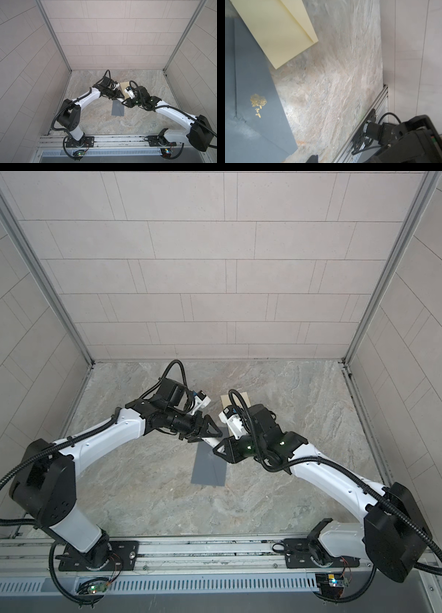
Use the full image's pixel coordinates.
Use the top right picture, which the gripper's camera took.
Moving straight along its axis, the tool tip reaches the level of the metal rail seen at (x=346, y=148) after 22 centimeters.
